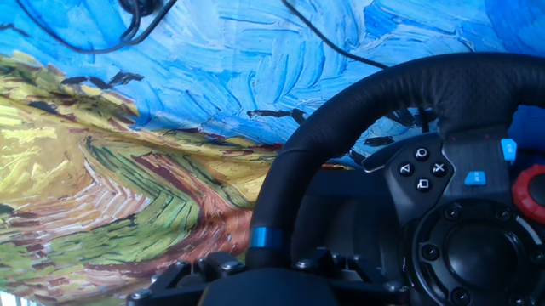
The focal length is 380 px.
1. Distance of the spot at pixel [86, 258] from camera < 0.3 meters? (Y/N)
N
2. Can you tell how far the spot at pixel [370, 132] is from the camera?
It's roughly 373 millimeters from the lens.
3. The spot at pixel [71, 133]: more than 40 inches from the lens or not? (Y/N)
N
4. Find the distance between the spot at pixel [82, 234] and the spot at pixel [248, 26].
Around 401 millimeters.
